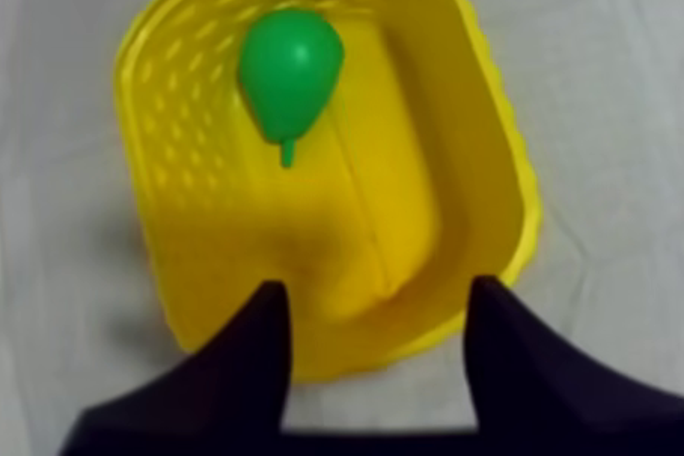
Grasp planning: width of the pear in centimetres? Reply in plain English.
Roughly 6.5 cm.
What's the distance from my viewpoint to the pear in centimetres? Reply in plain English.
I'd estimate 35.3 cm.
